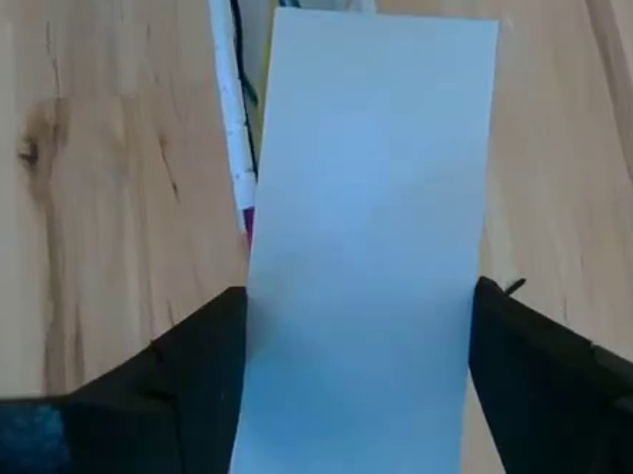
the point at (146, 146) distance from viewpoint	17 centimeters
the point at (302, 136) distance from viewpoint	9 centimeters
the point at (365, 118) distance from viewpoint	9 centimeters
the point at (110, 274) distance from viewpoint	16 centimeters
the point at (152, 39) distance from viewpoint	18 centimeters
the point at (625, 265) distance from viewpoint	19 centimeters
